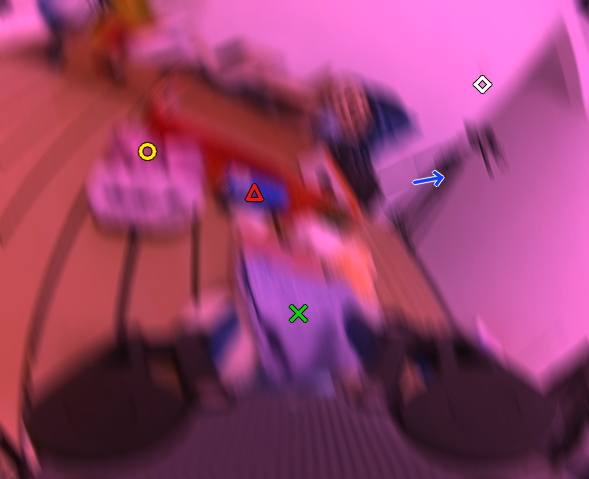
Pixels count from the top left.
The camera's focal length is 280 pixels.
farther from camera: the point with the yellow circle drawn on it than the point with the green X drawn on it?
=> Yes
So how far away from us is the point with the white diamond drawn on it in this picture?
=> 101.7 cm
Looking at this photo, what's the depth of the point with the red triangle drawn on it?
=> 29.4 cm
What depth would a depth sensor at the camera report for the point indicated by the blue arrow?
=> 105.7 cm
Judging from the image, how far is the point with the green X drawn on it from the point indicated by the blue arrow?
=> 116.7 cm
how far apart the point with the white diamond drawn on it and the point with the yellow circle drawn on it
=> 160.8 cm
